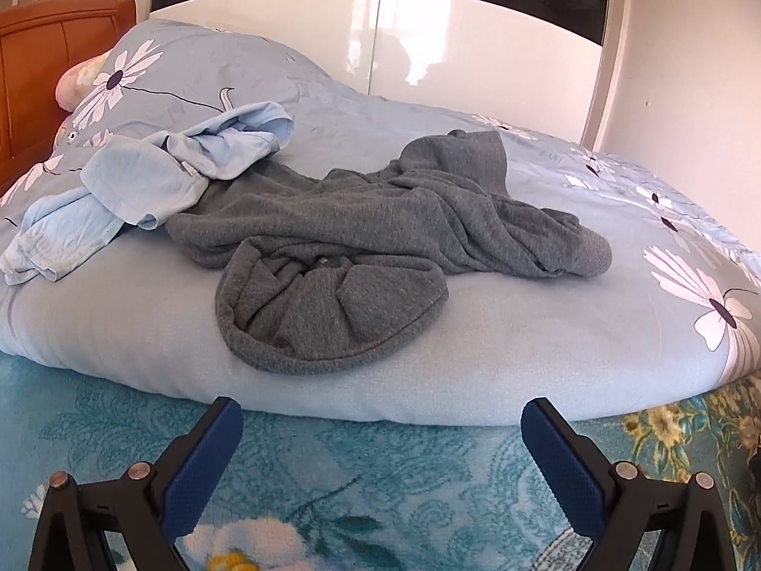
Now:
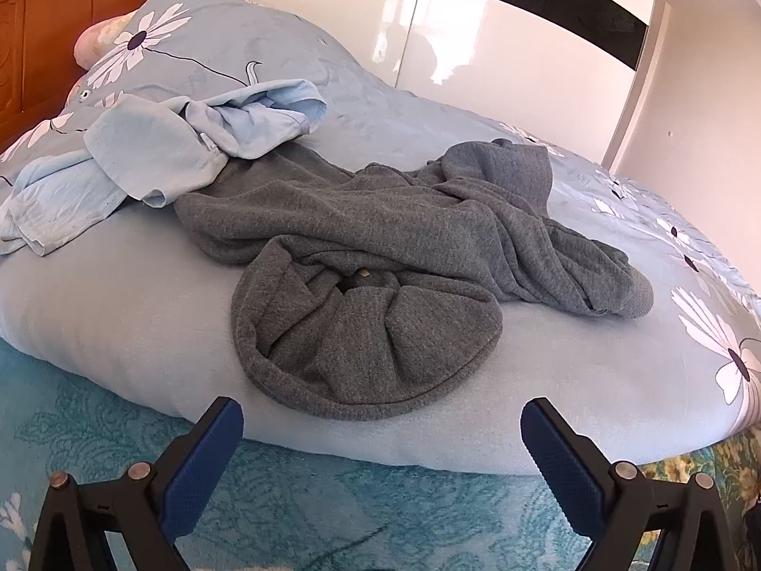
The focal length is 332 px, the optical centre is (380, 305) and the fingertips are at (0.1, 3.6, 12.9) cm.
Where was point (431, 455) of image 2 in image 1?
[390, 406]
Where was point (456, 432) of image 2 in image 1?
[408, 383]
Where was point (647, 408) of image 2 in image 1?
[613, 355]
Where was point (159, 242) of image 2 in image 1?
[155, 258]
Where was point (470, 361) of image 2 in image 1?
[414, 320]
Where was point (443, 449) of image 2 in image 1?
[398, 399]
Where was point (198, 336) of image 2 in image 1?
[190, 324]
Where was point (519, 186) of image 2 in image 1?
[475, 170]
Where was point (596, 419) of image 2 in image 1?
[552, 367]
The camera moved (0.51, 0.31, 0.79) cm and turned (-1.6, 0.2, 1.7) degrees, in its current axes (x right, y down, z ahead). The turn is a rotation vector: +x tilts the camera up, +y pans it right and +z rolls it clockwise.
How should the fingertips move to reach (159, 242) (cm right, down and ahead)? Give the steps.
Same point in image 1: (155, 258)
Lens distortion: too large to triangulate
Depth ≈ 18.3 cm
Right of the camera ≈ -14.8 cm
Down from the camera ≈ -4.2 cm
Offset = (right, down, depth) - fingertips = (-14.8, -4.2, 18.3) - (0.1, 3.6, 12.9) = (-14.9, -7.8, 5.4) cm
If I closed now, would that point be between the fingertips? no
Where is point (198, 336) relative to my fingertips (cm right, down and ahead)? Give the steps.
Same point in image 1: (190, 324)
Lens distortion: too large to triangulate
Depth ≈ 13.7 cm
Right of the camera ≈ -8.4 cm
Down from the camera ≈ 1.4 cm
Offset = (right, down, depth) - fingertips = (-8.4, 1.4, 13.7) - (0.1, 3.6, 12.9) = (-8.5, -2.2, 0.8) cm
If I closed now, would that point be between the fingertips? no
